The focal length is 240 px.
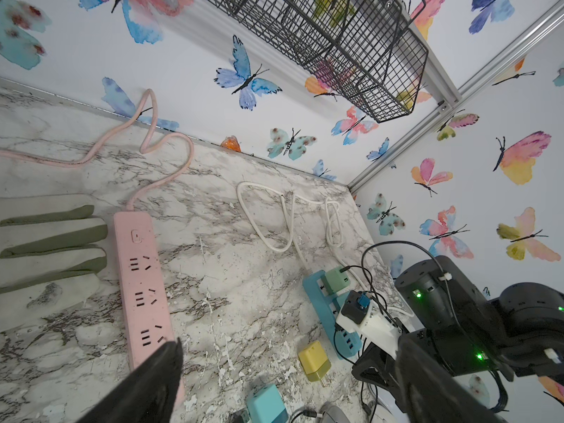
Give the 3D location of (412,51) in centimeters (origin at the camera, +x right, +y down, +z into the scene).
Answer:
(27.6, -31.5, 50.2)

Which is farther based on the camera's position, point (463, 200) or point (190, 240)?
point (463, 200)

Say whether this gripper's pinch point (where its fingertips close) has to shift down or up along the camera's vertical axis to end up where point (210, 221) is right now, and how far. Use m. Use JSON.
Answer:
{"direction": "up", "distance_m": 0.035}

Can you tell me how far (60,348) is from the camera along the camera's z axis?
0.795 ft

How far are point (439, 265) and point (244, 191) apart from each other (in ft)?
1.271

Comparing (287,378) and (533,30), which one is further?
(533,30)

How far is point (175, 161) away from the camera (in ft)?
1.499

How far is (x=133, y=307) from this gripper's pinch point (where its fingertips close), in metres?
0.253

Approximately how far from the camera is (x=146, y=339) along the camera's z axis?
0.264 metres

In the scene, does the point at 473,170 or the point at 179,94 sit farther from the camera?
the point at 473,170

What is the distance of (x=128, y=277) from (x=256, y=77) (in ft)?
1.330

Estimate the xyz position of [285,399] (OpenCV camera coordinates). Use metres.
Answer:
(0.006, 0.264, 0.350)

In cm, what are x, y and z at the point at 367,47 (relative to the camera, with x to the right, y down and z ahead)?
(17.0, -30.4, 47.4)

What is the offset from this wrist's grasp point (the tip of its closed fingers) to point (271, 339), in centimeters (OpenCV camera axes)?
(-1.9, 14.5, 29.2)

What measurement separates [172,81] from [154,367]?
479 mm

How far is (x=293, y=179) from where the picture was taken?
682 mm

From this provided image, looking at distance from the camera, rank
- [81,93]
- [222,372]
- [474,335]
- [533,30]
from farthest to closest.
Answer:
[533,30], [81,93], [222,372], [474,335]

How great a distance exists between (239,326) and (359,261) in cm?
42.2

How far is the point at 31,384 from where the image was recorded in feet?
0.721

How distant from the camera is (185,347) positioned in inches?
12.18

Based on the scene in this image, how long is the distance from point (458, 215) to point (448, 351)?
55.6 centimetres

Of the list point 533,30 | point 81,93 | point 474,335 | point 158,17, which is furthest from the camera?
point 533,30

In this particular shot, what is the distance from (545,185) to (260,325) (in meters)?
0.720

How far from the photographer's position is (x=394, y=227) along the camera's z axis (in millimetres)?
818

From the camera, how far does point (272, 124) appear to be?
0.591 meters

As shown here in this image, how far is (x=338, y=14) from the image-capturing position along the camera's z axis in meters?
0.421

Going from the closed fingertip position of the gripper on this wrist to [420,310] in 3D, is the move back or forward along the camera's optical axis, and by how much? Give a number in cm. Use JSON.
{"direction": "forward", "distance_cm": 16.8}
